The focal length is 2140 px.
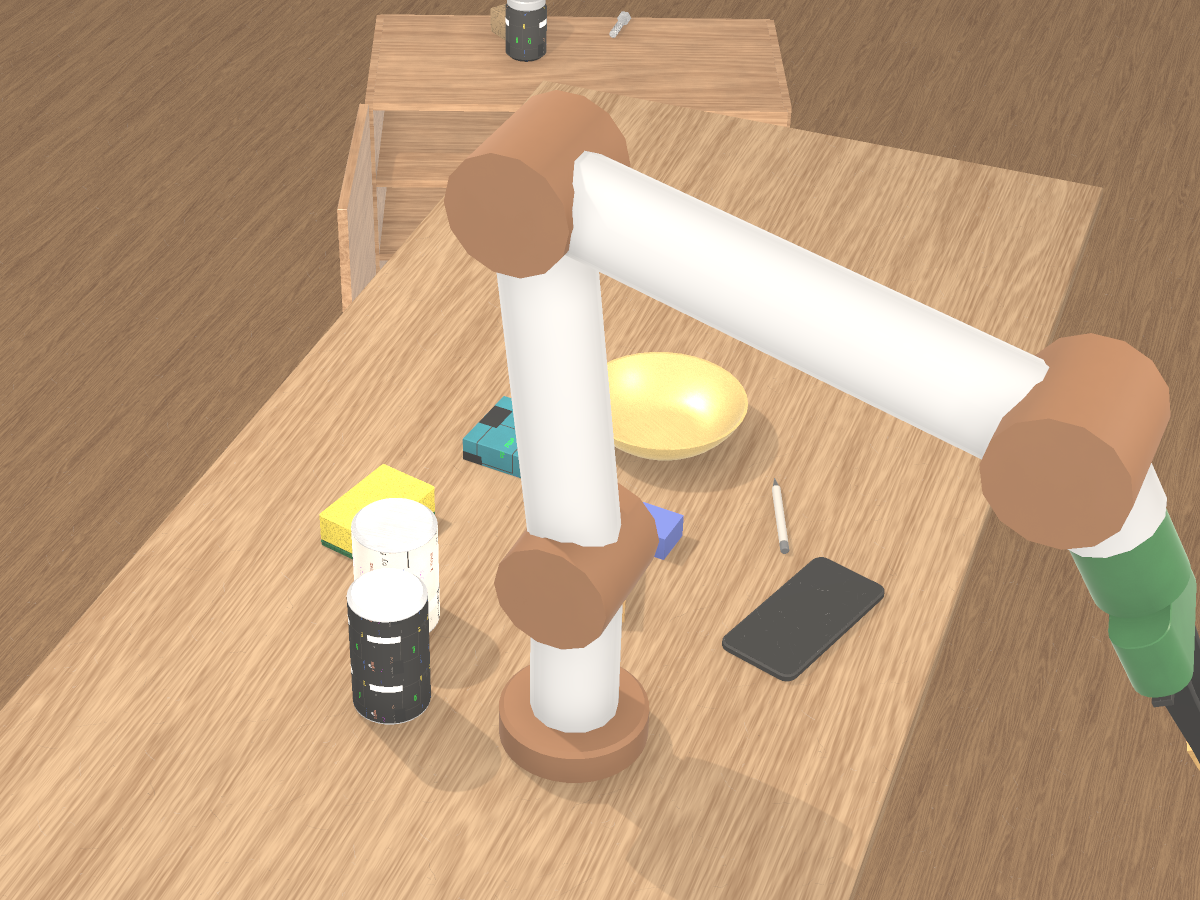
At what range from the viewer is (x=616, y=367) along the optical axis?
2.161 metres

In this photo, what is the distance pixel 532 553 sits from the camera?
1.622 metres

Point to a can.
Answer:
[389, 645]

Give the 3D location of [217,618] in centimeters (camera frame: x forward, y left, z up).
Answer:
(189.5, 33.9, -14.9)

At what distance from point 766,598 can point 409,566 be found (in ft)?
1.098

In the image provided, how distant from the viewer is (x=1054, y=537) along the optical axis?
131.9cm

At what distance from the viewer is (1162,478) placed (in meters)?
3.629

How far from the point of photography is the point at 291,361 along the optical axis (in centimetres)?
384.5

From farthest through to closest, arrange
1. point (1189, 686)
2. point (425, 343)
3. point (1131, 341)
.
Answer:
point (1131, 341), point (425, 343), point (1189, 686)

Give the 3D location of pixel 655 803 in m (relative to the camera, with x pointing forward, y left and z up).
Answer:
(1.727, -0.045, -0.285)

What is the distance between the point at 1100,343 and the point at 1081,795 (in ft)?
5.945

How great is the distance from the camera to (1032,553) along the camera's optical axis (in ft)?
11.345

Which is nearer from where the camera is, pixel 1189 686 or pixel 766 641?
pixel 1189 686

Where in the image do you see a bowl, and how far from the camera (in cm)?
(672, 405), 216.5 cm

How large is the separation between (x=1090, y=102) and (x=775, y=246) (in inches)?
138.95

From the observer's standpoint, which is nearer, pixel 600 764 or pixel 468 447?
pixel 600 764

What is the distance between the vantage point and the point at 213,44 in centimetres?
485.6

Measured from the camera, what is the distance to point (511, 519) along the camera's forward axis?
201.8cm

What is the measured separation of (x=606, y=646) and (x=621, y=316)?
0.678 meters
